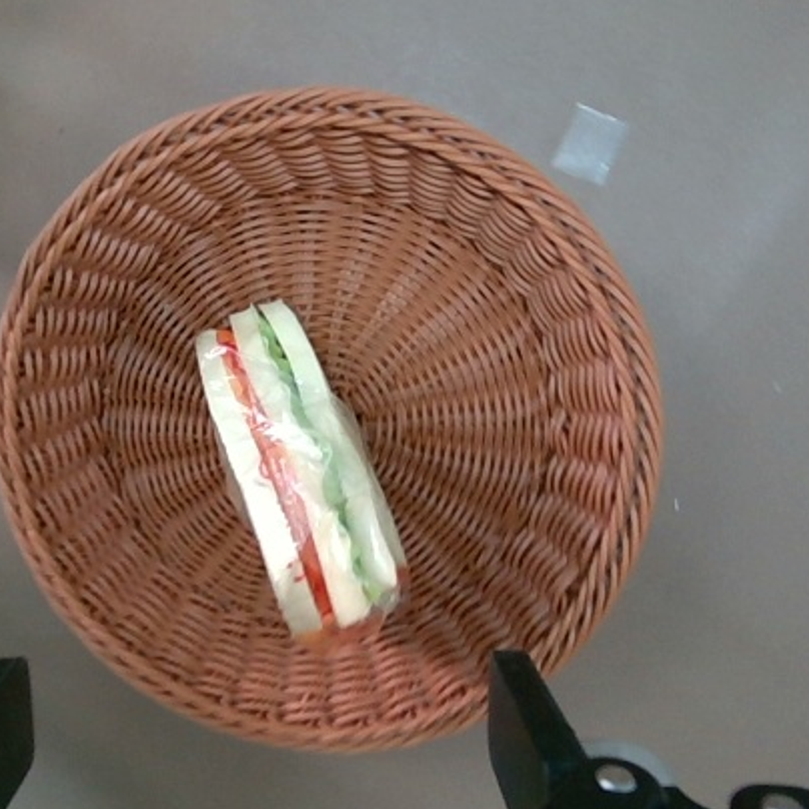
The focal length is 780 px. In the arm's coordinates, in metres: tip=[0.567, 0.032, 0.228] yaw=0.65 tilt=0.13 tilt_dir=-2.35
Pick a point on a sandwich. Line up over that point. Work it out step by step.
Sandwich: pixel (295, 469)
Going straight down, the gripper lands at: (326, 444)
Offset right in the image ≈ -0.012 m
Offset up in the image ≈ -0.009 m
Image right, in the arm's axes = (cos(yaw), sin(yaw)) = (cos(0.65), sin(0.65)) = (0.796, 0.605)
Image up, in the arm's axes = (-sin(yaw), cos(yaw)) = (-0.605, 0.796)
Move = offset right × image right + offset up × image up = -0.012 × (0.796, 0.605) + (-0.009) × (-0.605, 0.796) = (-0.004, -0.014) m
Target = tip + move = (0.567, 0.032) + (-0.004, -0.014) = (0.563, 0.018) m
Distance to move = √((-0.004)² + (-0.014)²) = 0.015 m
Already lined up (within 0.02 m)? 0.015 < 0.02, so yes
